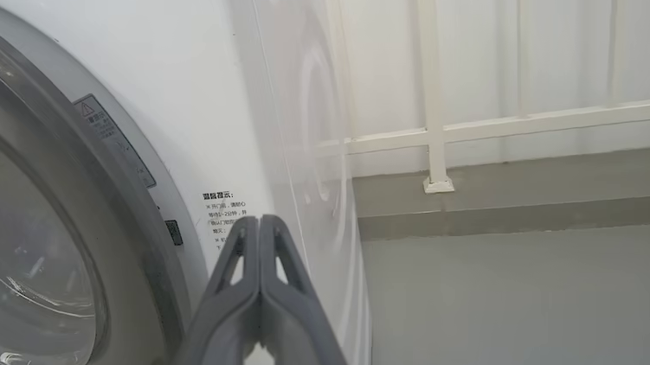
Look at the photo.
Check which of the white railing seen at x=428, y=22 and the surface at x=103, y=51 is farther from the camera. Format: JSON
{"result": "white railing seen at x=428, y=22"}

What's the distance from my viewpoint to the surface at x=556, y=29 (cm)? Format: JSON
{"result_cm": 92.6}

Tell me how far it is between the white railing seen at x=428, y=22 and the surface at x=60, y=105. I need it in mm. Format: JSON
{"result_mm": 844}

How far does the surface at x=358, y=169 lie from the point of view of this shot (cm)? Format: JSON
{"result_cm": 114.2}

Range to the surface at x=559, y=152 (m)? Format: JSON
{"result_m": 1.120}

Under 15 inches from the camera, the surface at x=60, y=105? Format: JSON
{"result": true}

